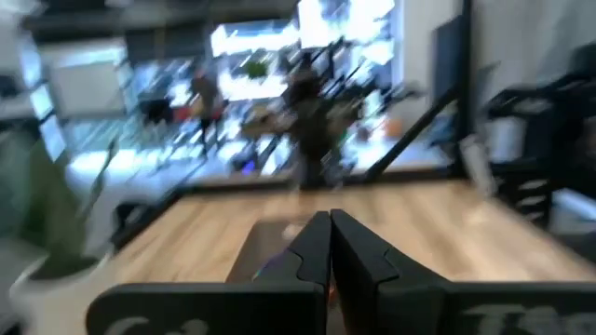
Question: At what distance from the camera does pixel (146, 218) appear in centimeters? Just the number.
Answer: 66.5

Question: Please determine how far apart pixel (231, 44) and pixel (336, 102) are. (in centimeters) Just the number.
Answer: 306.3

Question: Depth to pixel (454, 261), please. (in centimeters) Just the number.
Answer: 42.6

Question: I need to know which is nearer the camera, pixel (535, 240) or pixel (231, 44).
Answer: pixel (535, 240)

